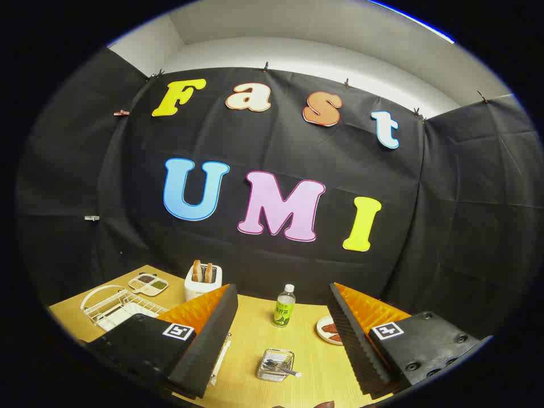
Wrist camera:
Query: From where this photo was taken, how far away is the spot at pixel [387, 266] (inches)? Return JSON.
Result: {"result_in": 31.9}
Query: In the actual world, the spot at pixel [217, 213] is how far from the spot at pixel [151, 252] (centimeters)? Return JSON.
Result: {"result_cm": 46.5}
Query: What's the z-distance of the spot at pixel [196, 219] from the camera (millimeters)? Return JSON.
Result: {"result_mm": 792}
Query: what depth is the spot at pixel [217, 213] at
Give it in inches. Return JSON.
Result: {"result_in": 31.2}
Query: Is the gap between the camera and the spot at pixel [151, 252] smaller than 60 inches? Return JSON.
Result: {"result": true}
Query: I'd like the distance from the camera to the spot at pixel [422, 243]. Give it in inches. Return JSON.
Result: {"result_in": 29.0}
